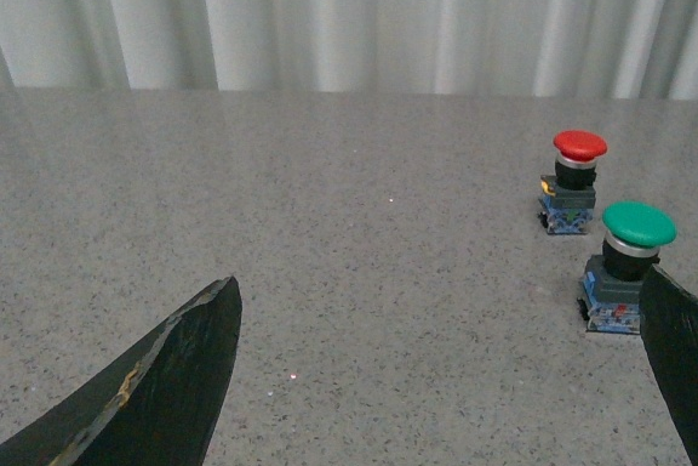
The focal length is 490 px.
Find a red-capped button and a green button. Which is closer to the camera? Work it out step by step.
Red-capped button: pixel (579, 146), depth ≈ 34.9 cm
Green button: pixel (636, 222), depth ≈ 26.5 cm
Compare the depths: 26.5 < 34.9
Closer: green button
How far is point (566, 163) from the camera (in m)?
0.355
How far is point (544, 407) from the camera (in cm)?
24.9
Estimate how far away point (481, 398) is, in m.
0.254
